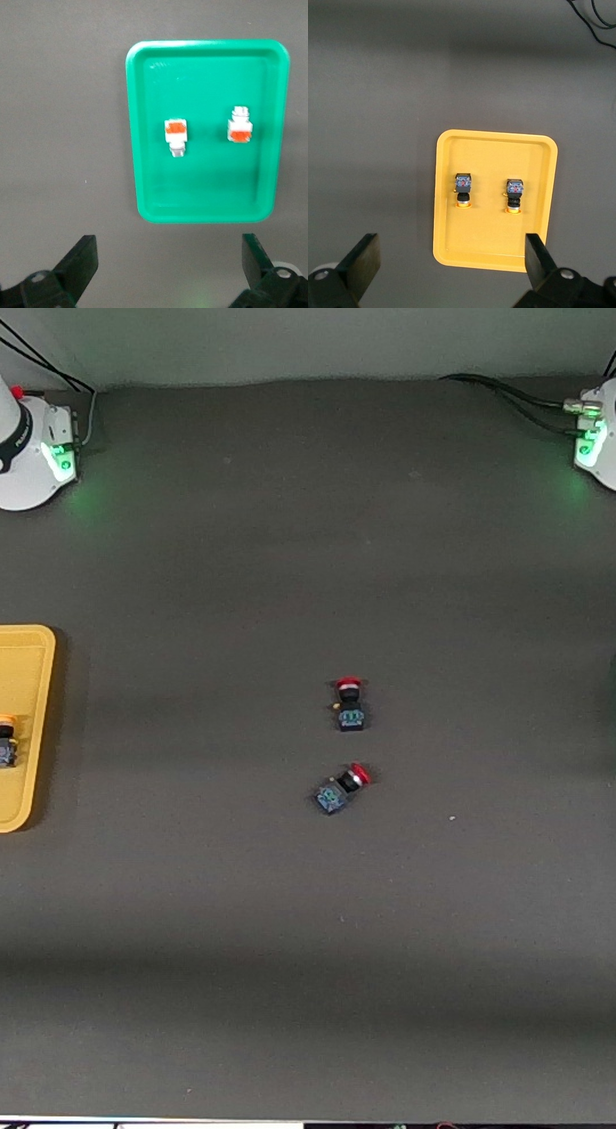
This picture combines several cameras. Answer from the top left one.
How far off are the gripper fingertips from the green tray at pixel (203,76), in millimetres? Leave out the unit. 336
